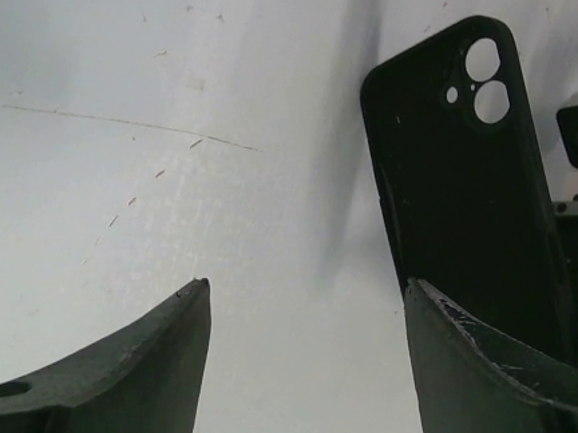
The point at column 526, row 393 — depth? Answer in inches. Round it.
3 inches
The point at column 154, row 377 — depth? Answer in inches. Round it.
4 inches
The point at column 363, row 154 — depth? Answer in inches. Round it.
10 inches
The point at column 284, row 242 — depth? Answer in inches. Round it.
10 inches
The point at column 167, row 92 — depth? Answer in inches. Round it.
8 inches
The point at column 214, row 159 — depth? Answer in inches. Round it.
9 inches
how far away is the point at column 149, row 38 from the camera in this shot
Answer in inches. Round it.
8 inches
